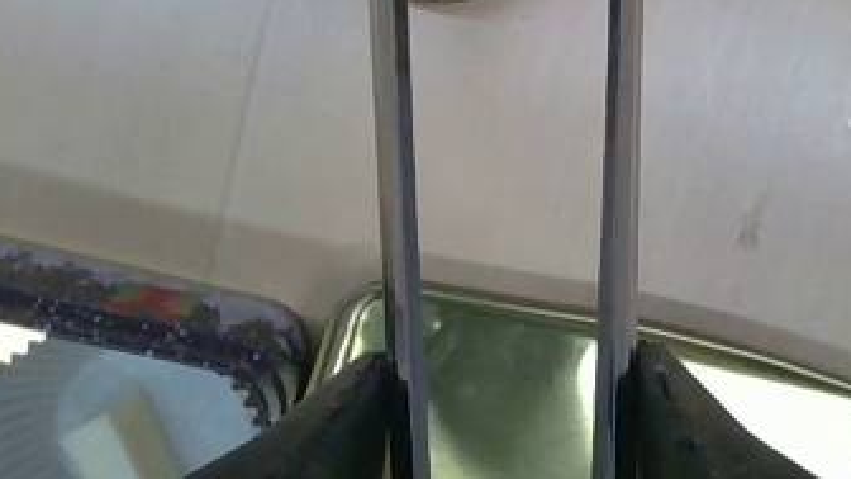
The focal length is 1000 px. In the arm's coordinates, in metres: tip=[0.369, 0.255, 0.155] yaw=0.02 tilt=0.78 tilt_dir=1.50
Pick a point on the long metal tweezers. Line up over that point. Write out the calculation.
Long metal tweezers: pixel (621, 236)
Going straight down, the gripper lands at: (492, 273)
Gap right in the image ≈ 0.035 m
Gap up in the image ≈ 0.009 m
Image right, in the arm's axes = (cos(yaw), sin(yaw)) = (cos(0.02), sin(0.02)) = (1.000, 0.020)
Image up, in the arm's axes = (-sin(yaw), cos(yaw)) = (-0.020, 1.000)
Move = gap right × image right + gap up × image up = 0.035 × (1.000, 0.020) + 0.009 × (-0.020, 1.000) = (0.035, 0.010) m
Goal = tip + move = (0.369, 0.255) + (0.035, 0.010) = (0.404, 0.265) m
Length of the move = √(0.035² + 0.010²) = 0.036 m
Lined up to begin with (within 0.02 m)? 0.036 ≥ 0.02, so no
